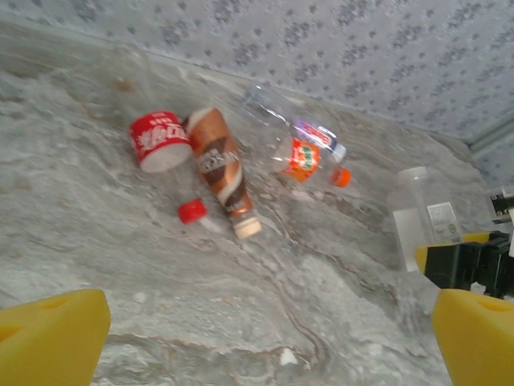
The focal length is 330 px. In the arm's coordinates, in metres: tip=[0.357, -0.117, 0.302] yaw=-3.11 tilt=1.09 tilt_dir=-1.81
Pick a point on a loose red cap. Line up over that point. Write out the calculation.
Loose red cap: at (191, 211)
Going straight down, the gripper lands at: (135, 369)
Offset right in the picture ≈ 0.023 m
Offset up in the picture ≈ 0.150 m
Picture right, in the arm's axes = (cos(yaw), sin(yaw)) = (cos(-3.11), sin(-3.11)) = (-1.000, -0.032)
Picture up, in the arm's axes = (-sin(yaw), cos(yaw)) = (0.032, -1.000)
Move = offset right · picture right + offset up · picture up = 0.023 · (-1.000, -0.032) + 0.150 · (0.032, -1.000) = (-0.018, -0.151) m
Goal = tip + move = (0.357, -0.117) + (-0.018, -0.151) = (0.339, -0.268) m
Length of the move = √((-0.018)² + (-0.151)²) = 0.152 m
Lined up before the move (within 0.02 m)? 0.152 ≥ 0.02, so no
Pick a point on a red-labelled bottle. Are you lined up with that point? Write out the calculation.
Red-labelled bottle: at (161, 140)
Going straight down, the gripper lands at: (135, 369)
Offset right in the picture ≈ -0.026 m, after correcting for the viewing angle (in raw pixels, the point is right of the landing spot)
Offset up in the picture ≈ 0.217 m
Picture right, in the arm's axes = (cos(yaw), sin(yaw)) = (cos(-3.11), sin(-3.11)) = (-1.000, -0.032)
Picture up, in the arm's axes = (-sin(yaw), cos(yaw)) = (0.032, -1.000)
Move = offset right · picture right + offset up · picture up = -0.026 · (-1.000, -0.032) + 0.217 · (0.032, -1.000) = (0.033, -0.216) m
Goal = tip + move = (0.357, -0.117) + (0.033, -0.216) = (0.390, -0.333) m
Length of the move = √(0.033² + (-0.216)²) = 0.219 m
Lined up (within 0.02 m)? 0.219 ≥ 0.02, so no
